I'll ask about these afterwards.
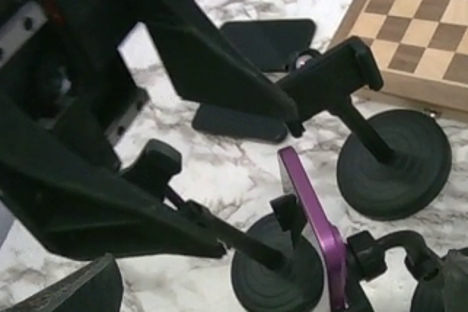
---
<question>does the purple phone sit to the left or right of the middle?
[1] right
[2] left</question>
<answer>[1]</answer>
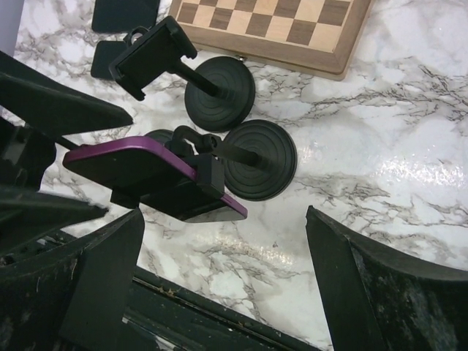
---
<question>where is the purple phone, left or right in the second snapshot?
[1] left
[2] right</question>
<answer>[1]</answer>
